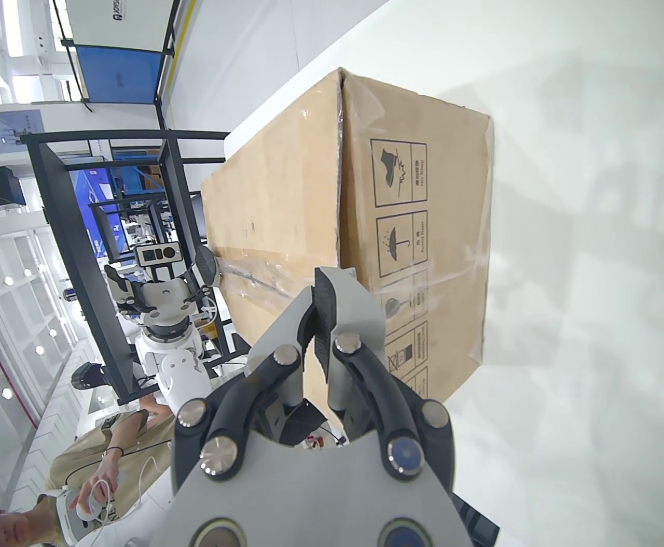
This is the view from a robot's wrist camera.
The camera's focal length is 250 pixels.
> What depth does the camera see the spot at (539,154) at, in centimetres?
About 17.6cm
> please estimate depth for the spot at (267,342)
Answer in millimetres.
About 92mm
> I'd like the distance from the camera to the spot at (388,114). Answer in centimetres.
About 12.7cm
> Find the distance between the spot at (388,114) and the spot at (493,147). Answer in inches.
About 5.1in
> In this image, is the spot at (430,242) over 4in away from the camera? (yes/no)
Yes
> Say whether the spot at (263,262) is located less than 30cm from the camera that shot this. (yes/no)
Yes
